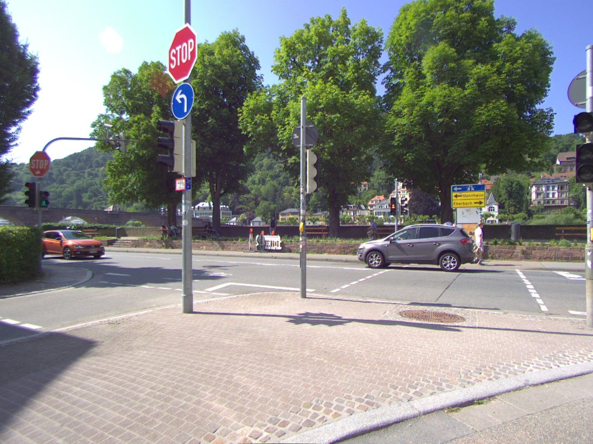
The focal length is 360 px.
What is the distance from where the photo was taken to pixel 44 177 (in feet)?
41.1

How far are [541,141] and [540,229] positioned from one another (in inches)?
315

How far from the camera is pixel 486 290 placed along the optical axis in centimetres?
856

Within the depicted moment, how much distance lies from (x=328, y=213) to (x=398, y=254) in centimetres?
1414

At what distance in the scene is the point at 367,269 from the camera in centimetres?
1255

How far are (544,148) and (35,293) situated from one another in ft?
75.2

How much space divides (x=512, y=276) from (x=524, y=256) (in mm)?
7738

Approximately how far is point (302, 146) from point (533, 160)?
18.1 meters

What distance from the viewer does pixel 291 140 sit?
7.88 m

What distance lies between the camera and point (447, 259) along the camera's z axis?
1344cm

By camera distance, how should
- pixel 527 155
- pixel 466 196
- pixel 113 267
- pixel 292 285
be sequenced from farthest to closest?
1. pixel 527 155
2. pixel 466 196
3. pixel 113 267
4. pixel 292 285

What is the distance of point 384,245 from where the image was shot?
14.3m

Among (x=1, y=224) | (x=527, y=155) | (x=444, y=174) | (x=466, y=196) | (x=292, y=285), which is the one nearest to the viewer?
(x=292, y=285)

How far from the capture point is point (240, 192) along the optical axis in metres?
34.8

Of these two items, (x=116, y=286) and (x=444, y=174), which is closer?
(x=116, y=286)

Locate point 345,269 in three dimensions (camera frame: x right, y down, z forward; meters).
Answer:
(1.71, 1.61, 12.74)

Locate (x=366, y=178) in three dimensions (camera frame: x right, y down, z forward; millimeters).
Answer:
(5491, -3247, 28944)

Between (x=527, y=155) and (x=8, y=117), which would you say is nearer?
(x=8, y=117)

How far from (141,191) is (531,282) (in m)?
30.9

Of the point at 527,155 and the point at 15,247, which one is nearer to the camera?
the point at 15,247

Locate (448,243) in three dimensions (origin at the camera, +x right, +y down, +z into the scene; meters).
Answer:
(5.48, 0.76, 13.42)

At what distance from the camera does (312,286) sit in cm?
932

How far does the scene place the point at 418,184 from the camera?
76.7 feet
